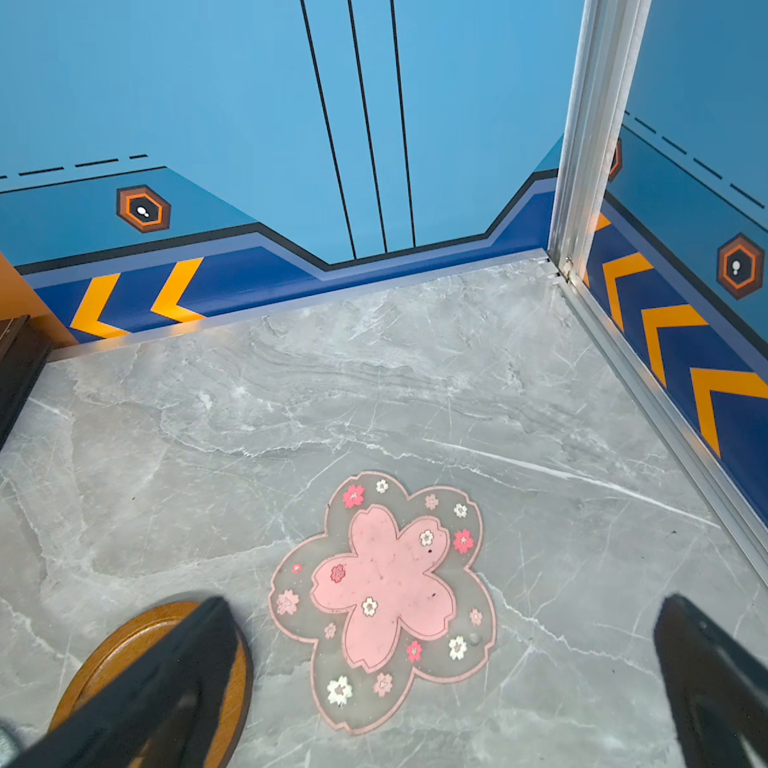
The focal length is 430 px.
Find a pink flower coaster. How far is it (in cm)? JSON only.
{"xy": [379, 593], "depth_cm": 29.4}
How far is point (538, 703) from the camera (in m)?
0.253
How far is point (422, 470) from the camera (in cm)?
35.1
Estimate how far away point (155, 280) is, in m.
0.464
